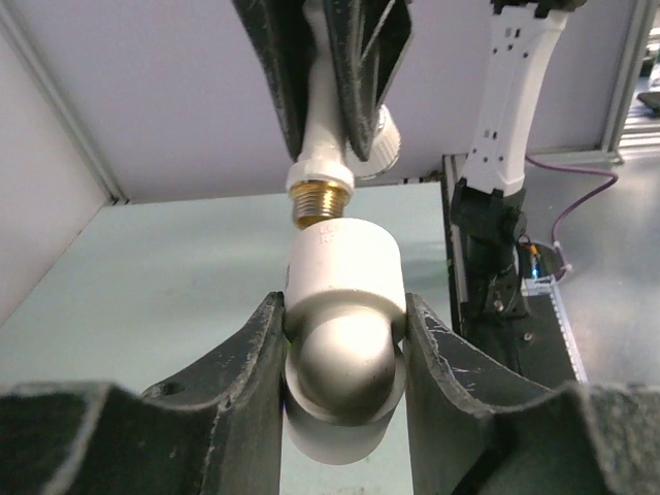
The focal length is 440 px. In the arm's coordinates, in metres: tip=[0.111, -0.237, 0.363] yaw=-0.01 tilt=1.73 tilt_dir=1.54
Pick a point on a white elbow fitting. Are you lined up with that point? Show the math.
White elbow fitting: at (344, 283)
Where the gripper would land, going straight down: (351, 301)
Error right in the image ≈ 0.002 m
Error up in the image ≈ -0.017 m (as if seen from straight overhead; perspective puts the point's pixel above the landing spot)
Image right, in the arm's axes = (cos(yaw), sin(yaw)) = (cos(-0.01), sin(-0.01)) = (1.000, -0.010)
Image up, in the arm's axes = (-sin(yaw), cos(yaw)) = (0.010, 1.000)
Move = error right · image right + error up · image up = 0.002 · (1.000, -0.010) + (-0.017) · (0.010, 1.000) = (0.002, -0.017) m
New position = tip + move = (0.111, -0.237) + (0.002, -0.017) = (0.113, -0.254) m
Distance to move = √(0.002² + (-0.017)²) = 0.017 m
Lined up (within 0.02 m)? 0.017 < 0.02, so yes
